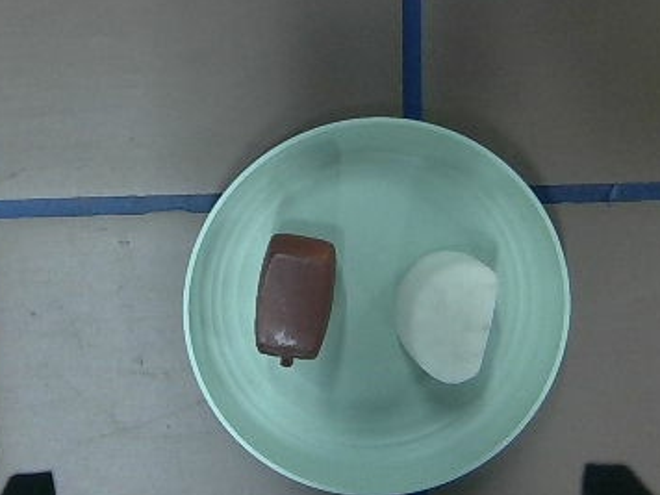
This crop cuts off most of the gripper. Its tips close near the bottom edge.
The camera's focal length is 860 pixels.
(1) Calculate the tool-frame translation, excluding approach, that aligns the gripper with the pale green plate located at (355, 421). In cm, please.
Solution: 4.4 right; 10.6 down
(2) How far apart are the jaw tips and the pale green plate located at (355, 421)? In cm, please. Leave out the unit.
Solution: 31.9
